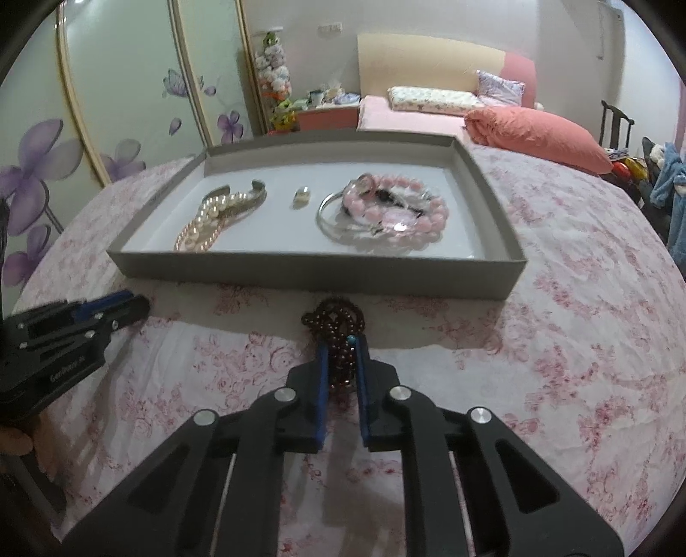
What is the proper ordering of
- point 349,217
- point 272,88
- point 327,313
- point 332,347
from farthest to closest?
point 272,88 > point 349,217 > point 327,313 > point 332,347

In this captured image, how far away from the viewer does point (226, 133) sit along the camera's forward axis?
1.475 metres

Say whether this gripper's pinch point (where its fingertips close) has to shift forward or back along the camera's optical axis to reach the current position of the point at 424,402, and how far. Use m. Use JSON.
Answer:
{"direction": "back", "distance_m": 0.058}

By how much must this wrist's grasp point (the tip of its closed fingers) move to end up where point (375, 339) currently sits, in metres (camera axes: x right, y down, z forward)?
(0.017, -0.004, 0.009)

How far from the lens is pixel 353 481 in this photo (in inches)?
3.59

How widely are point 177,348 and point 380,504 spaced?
5.76 inches

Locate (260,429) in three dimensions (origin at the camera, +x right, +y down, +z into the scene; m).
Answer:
(-0.022, 0.040, 0.060)

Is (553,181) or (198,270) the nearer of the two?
(198,270)

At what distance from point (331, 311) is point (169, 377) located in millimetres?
109

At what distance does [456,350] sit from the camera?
12.8 centimetres

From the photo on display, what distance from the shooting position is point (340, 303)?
0.486 feet

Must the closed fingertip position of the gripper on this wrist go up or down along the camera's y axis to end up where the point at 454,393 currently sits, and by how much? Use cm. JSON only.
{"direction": "down", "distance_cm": 2.0}

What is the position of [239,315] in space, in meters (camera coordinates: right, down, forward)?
(-0.064, 0.023, 0.155)

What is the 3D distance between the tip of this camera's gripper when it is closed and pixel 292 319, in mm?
39

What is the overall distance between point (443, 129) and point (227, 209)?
1366 mm

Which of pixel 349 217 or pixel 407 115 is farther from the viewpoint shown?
pixel 407 115

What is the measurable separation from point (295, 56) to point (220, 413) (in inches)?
92.00

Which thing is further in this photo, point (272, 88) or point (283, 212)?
point (272, 88)

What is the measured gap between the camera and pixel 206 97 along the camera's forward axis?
116.9 centimetres

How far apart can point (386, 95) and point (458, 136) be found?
906mm

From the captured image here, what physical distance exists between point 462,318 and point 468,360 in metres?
0.026

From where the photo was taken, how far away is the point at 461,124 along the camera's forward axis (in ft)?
4.044

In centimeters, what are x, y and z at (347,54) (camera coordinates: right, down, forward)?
(3.9, -174.4, 148.1)

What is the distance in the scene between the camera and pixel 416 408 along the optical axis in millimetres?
69

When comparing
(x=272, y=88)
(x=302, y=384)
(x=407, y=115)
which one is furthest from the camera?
(x=272, y=88)

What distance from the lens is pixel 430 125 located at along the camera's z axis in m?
1.199

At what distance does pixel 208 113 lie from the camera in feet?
4.043
